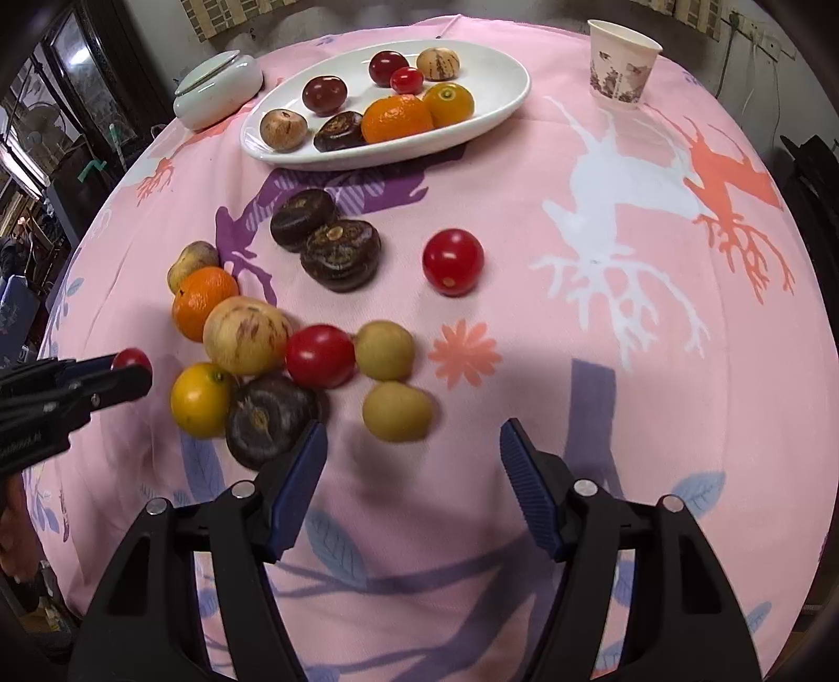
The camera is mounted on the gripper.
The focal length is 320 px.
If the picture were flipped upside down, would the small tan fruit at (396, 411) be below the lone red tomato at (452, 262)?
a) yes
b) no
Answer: b
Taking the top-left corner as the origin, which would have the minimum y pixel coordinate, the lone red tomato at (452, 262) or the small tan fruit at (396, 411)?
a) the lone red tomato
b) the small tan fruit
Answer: a
